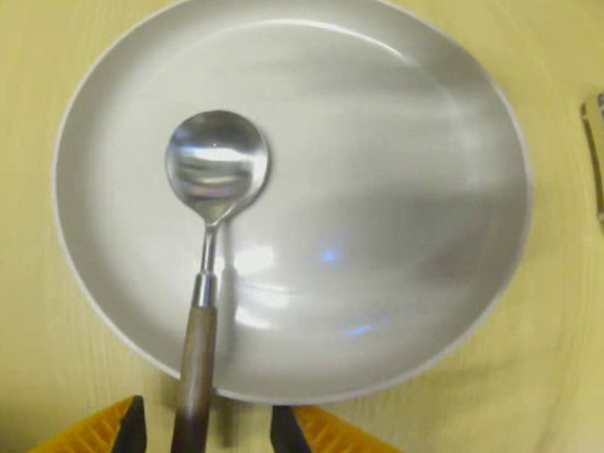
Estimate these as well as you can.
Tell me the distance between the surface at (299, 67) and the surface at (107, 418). 0.202 metres
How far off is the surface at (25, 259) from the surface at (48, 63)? 0.155 metres
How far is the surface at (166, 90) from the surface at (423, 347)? 0.179 metres
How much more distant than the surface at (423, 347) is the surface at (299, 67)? 0.044 metres
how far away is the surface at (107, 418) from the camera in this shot 0.101 metres
